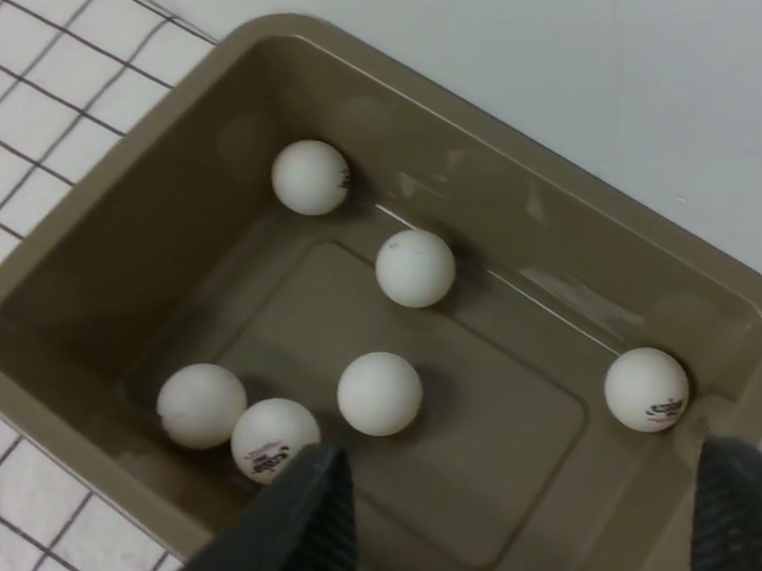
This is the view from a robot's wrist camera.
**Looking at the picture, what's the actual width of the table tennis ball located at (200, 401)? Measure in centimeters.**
3.7

